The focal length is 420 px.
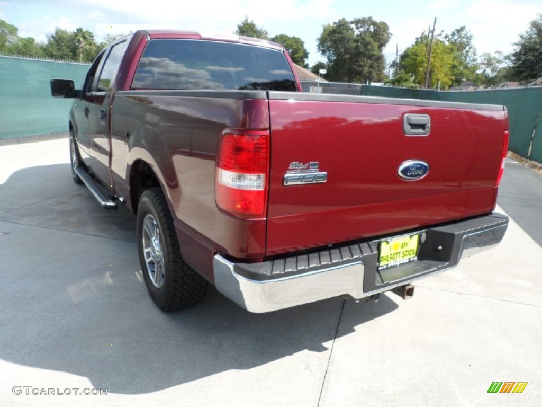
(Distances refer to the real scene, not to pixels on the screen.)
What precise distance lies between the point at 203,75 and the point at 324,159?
7.10 feet

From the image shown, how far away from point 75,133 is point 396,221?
4.80 m

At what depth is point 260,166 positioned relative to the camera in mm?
1968

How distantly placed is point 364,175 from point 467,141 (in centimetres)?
84

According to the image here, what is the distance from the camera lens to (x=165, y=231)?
271cm

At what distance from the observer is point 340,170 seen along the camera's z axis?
2189mm

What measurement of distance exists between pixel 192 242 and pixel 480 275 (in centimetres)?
284

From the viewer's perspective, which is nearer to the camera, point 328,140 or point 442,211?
point 328,140

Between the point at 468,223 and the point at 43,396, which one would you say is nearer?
the point at 43,396

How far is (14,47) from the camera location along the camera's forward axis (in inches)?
2781

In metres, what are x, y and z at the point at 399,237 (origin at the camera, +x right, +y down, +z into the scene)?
(0.77, 0.20, 2.55)

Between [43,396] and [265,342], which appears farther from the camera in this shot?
[265,342]

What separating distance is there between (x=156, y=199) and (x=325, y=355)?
1.50 metres

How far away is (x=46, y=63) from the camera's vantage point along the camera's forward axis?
39.4 feet

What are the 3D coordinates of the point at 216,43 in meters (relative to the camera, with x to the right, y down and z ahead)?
(-0.51, -1.52, 4.01)

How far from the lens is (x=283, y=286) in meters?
2.07

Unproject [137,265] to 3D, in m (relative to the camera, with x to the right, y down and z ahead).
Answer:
(-1.20, 0.56, 3.79)

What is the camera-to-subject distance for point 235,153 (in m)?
1.98

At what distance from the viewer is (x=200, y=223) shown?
2293 mm

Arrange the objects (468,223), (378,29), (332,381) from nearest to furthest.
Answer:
(332,381), (468,223), (378,29)

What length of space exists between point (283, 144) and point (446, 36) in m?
73.3

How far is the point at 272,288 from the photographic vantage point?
2.05 meters

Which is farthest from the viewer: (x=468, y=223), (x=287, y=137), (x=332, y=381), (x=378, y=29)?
(x=378, y=29)
